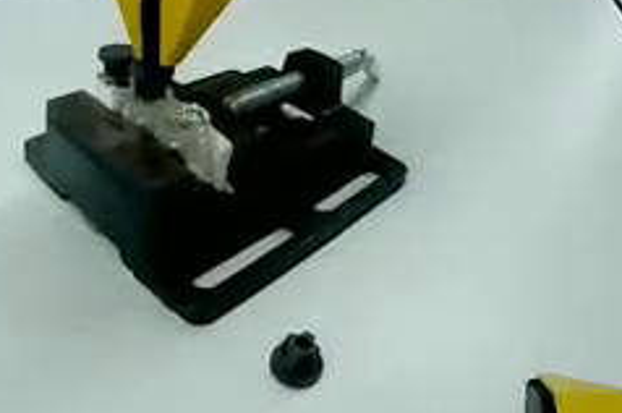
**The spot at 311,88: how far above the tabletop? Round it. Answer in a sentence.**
Relative to the tabletop, the height of the spot at 311,88 is 3 centimeters.

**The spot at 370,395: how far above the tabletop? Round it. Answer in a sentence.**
Relative to the tabletop, the height of the spot at 370,395 is 0 centimeters.

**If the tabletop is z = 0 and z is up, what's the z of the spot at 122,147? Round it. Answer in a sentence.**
The spot at 122,147 is 4 centimeters above the tabletop.

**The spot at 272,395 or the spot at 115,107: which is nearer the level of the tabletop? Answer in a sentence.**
Of the spot at 272,395 and the spot at 115,107, the spot at 272,395 is lower.

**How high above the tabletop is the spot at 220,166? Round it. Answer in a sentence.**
Measured up from the tabletop, the spot at 220,166 is at 4 centimeters.

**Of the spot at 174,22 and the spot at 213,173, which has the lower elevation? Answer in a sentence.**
Of the spot at 174,22 and the spot at 213,173, the spot at 213,173 is lower.

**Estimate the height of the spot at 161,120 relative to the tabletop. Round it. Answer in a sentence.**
Measured up from the tabletop, the spot at 161,120 is at 5 centimeters.

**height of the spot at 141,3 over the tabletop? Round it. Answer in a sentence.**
Relative to the tabletop, the height of the spot at 141,3 is 9 centimeters.

